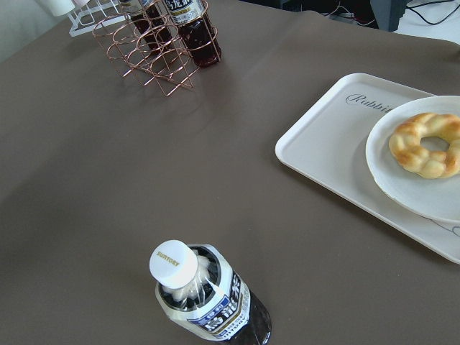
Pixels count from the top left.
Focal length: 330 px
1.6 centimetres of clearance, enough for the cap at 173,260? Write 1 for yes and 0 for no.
0
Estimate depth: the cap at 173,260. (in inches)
8.9
